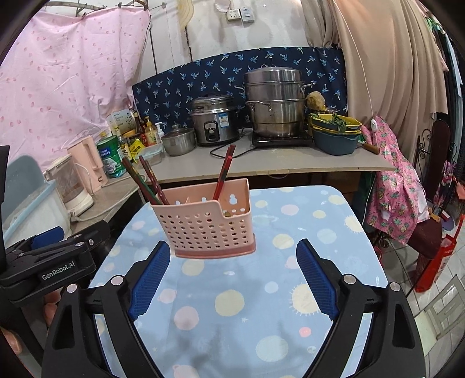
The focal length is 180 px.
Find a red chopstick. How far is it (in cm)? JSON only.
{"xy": [228, 158], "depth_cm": 25.7}
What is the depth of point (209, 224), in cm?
32.3
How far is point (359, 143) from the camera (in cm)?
72.5
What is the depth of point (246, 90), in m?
0.728
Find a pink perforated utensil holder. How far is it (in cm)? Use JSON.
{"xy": [197, 228], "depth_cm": 32.9}
